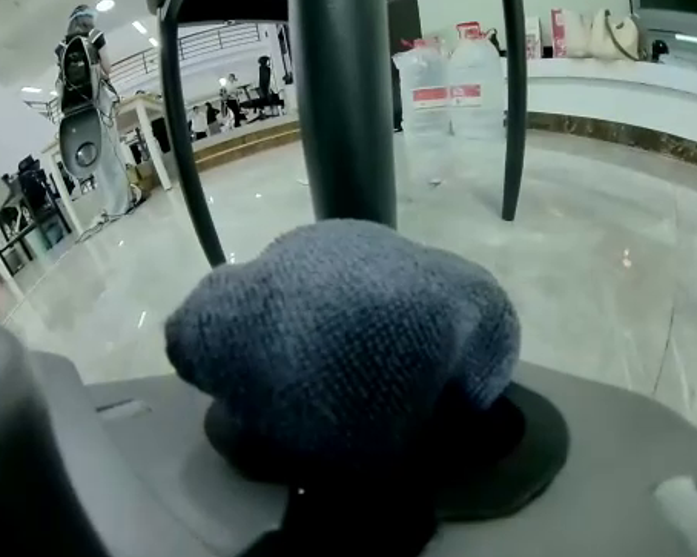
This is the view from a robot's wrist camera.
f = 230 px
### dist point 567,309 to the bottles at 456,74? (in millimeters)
1083

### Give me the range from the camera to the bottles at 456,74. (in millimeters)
697

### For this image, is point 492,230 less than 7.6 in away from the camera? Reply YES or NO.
NO

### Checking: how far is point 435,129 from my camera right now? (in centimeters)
100.6

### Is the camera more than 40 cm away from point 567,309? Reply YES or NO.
NO

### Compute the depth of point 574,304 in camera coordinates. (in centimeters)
17.9

